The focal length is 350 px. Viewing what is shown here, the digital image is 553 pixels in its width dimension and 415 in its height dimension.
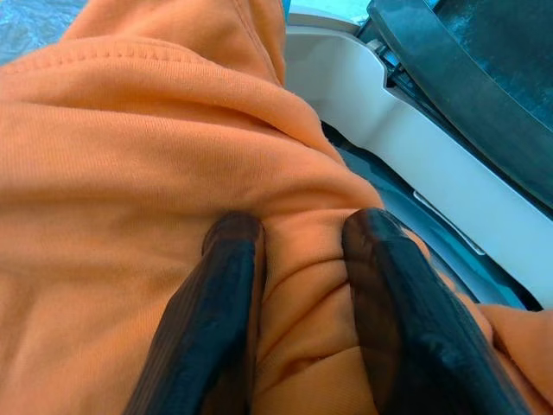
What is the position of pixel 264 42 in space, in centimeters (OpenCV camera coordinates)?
(-0.4, -5.5, 12.0)

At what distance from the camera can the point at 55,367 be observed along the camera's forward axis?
0.261 ft

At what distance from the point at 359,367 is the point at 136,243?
0.06 metres

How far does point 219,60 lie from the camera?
10.9 cm

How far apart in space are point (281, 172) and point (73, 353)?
0.07 meters

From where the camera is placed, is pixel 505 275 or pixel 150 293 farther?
pixel 505 275

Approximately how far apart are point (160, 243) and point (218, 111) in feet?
0.13

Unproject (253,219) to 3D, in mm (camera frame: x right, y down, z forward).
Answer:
(-6, 4, 91)

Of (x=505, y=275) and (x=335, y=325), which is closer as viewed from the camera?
(x=335, y=325)

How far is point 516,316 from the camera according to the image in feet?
0.28

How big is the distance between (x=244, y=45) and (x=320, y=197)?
0.06 meters

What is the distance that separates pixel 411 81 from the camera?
1.165ft

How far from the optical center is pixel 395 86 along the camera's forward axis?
1.209ft

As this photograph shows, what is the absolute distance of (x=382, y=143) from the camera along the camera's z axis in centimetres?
40.1

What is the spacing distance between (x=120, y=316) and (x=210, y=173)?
4.1 cm

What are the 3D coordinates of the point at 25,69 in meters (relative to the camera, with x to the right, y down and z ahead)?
(-0.061, -0.033, 0.085)

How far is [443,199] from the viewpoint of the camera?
15.27 inches

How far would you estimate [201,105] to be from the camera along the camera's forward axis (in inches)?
3.68

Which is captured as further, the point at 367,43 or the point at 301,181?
the point at 367,43

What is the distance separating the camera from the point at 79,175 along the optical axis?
0.08 m
